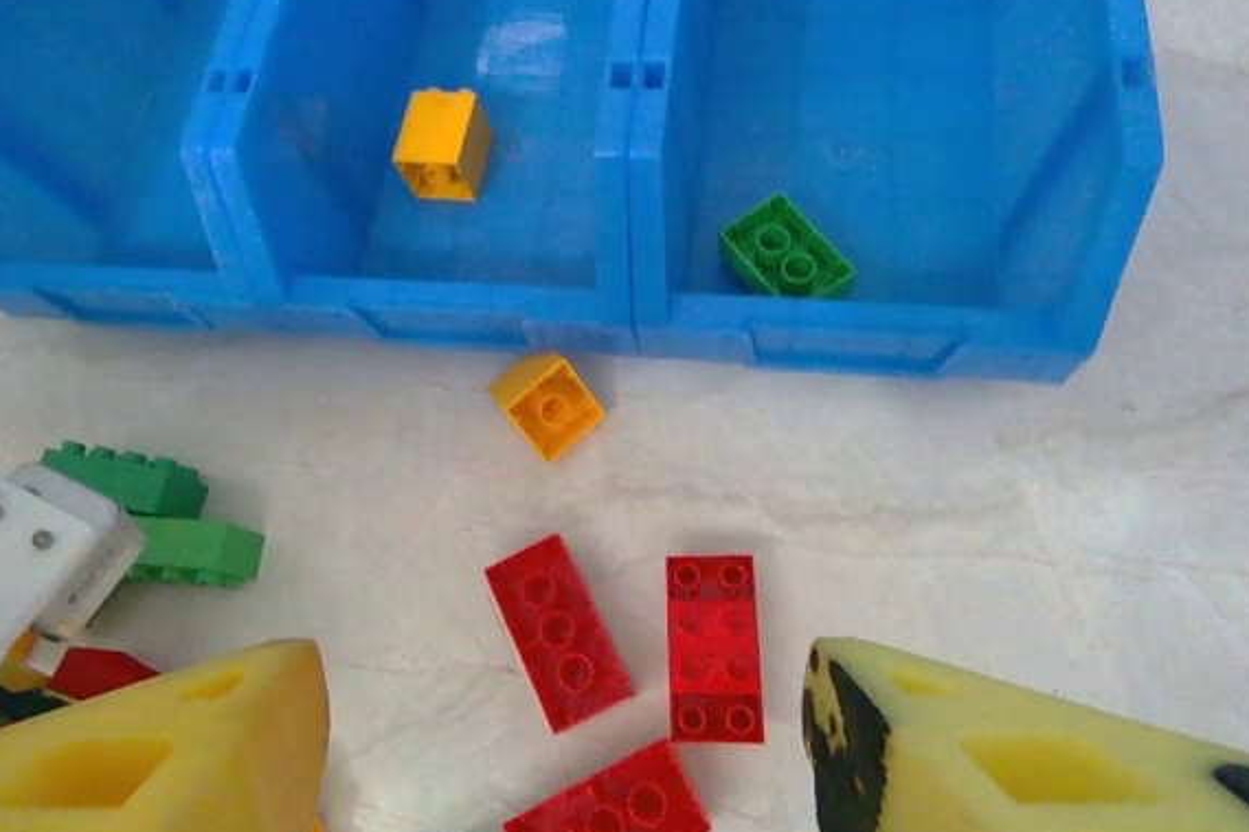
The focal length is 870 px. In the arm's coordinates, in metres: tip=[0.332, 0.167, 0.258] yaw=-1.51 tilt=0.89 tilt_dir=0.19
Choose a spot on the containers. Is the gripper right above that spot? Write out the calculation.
Containers: at (648, 49)
Where the gripper would land: (668, 727)
Gap right in the image: about 0.012 m, ignoring height (the point only appears left of the landing spot because of the viewpoint)
Gap up in the image: about 0.207 m
Image right, in the arm's axes = (cos(yaw), sin(yaw)) = (cos(-1.51), sin(-1.51)) = (0.061, -0.998)
Image up, in the arm's axes = (-sin(yaw), cos(yaw)) = (0.998, 0.061)
Move = gap right * image right + gap up * image up = 0.012 * (0.061, -0.998) + 0.207 * (0.998, 0.061) = (0.207, 0.001) m
New position = tip + move = (0.332, 0.167) + (0.207, 0.001) = (0.539, 0.168) m
Length of the move = sqrt(0.207^2 + 0.001^2) = 0.207 m
Lined up (within 0.02 m)? 0.207 >= 0.02, so no
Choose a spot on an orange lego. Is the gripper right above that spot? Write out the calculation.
Orange lego: at (442, 141)
Where the gripper would land: (668, 727)
Gap right in the image: about -0.084 m
Gap up in the image: about 0.243 m
Image right, in the arm's axes = (cos(yaw), sin(yaw)) = (cos(-1.51), sin(-1.51)) = (0.061, -0.998)
Image up, in the arm's axes = (-sin(yaw), cos(yaw)) = (0.998, 0.061)
Move = gap right * image right + gap up * image up = -0.084 * (0.061, -0.998) + 0.243 * (0.998, 0.061) = (0.237, 0.099) m
New position = tip + move = (0.332, 0.167) + (0.237, 0.099) = (0.569, 0.266) m
Length of the move = sqrt(0.237^2 + 0.099^2) = 0.257 m
Lined up (within 0.02 m)? 0.257 >= 0.02, so no
